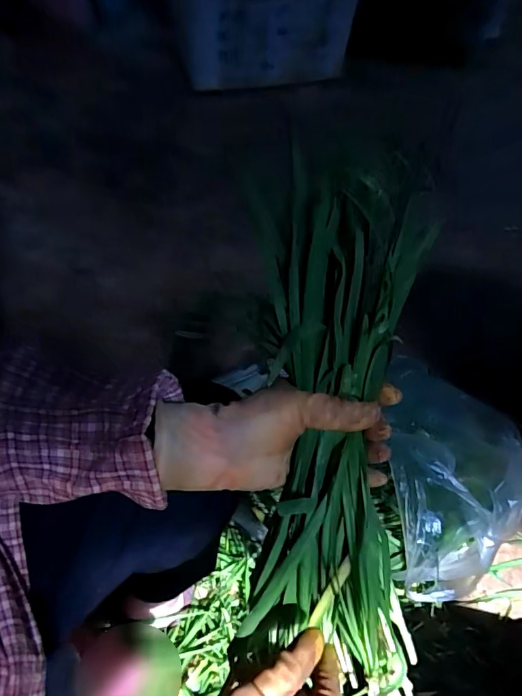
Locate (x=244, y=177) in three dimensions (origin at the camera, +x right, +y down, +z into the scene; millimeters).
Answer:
(-50, -442, 1410)

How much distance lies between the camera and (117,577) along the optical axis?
40.5 centimetres

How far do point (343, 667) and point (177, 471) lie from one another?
22.0cm

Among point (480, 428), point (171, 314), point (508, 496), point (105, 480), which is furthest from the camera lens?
point (171, 314)

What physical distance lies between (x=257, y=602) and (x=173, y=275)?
1067mm

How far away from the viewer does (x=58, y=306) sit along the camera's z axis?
121.0cm

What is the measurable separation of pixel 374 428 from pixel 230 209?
1.199 metres

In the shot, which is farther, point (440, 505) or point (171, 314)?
point (171, 314)

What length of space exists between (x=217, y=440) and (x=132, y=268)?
1.080m

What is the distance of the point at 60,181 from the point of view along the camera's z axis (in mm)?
1481

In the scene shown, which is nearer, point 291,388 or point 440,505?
point 291,388

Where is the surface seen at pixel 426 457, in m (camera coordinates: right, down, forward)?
(0.238, 0.166, 0.648)

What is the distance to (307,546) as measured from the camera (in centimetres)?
30.9

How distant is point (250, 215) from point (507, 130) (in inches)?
32.77

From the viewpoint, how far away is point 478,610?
70.4 centimetres

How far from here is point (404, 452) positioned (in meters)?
0.654

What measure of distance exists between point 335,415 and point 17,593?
288mm

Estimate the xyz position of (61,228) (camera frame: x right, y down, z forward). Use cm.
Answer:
(-56.7, -31.0, 137.7)

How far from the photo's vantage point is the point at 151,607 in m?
0.557

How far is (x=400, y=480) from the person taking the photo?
632 mm

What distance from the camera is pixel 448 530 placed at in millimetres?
613

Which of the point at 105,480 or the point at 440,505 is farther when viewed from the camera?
the point at 440,505

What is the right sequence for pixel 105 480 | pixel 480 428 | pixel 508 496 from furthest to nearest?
1. pixel 480 428
2. pixel 508 496
3. pixel 105 480
